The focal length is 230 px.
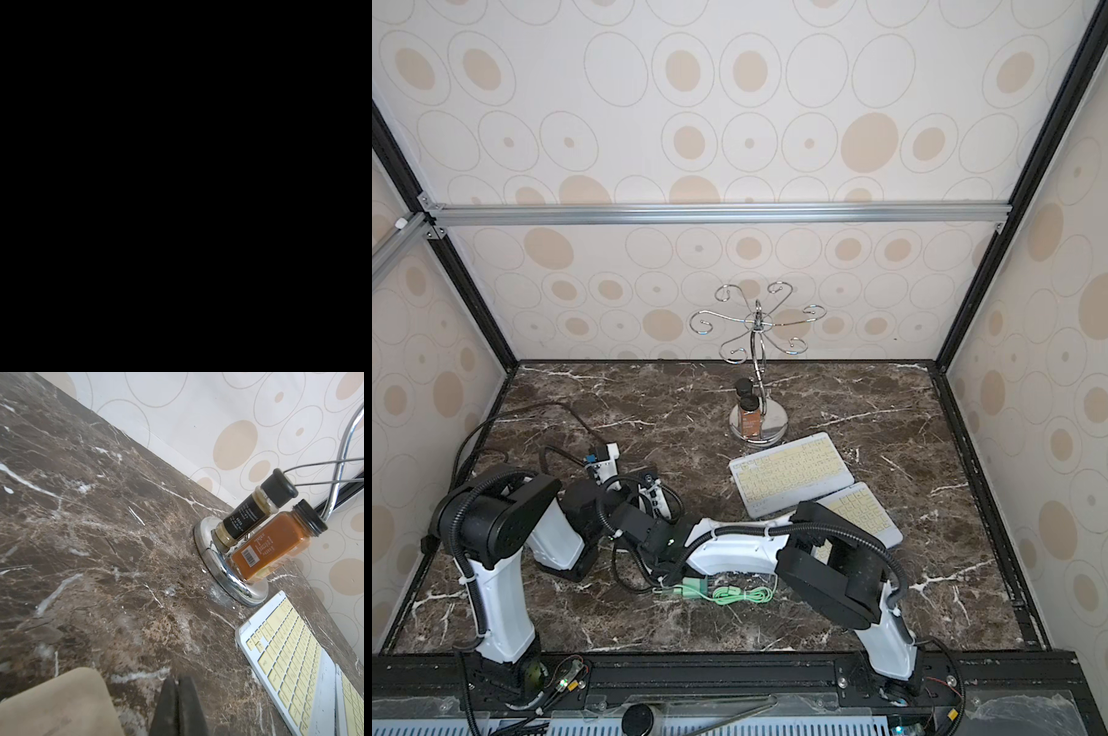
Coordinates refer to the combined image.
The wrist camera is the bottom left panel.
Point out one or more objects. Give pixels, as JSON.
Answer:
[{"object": "beige power strip", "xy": [51, 721]}]

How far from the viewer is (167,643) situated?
0.177 m

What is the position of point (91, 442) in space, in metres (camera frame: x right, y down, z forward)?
(-0.112, -0.128, 0.279)

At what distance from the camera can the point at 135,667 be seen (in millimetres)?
146

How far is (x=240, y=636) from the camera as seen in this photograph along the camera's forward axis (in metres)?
0.245

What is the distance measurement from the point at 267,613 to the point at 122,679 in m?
0.252

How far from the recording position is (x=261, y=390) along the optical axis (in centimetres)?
44.1

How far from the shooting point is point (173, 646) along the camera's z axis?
17.9cm

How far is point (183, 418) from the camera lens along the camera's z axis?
431 millimetres

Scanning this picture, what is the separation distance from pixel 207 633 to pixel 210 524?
17.0 cm

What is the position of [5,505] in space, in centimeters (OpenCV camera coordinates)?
(-11.8, -3.0, 14.9)

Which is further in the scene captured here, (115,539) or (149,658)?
(115,539)

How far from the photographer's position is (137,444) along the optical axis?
1.260 ft

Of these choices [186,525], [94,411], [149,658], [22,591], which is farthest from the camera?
[94,411]

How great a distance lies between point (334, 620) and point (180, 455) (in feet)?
2.075

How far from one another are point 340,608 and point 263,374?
621 mm

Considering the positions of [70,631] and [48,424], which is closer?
[70,631]

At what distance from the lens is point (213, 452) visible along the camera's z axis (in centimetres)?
50.4
